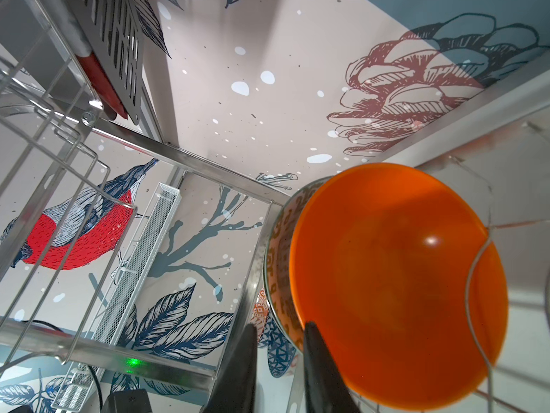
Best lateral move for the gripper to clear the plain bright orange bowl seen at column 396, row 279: left.
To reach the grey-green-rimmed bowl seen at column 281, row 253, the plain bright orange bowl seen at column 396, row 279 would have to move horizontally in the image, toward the left.
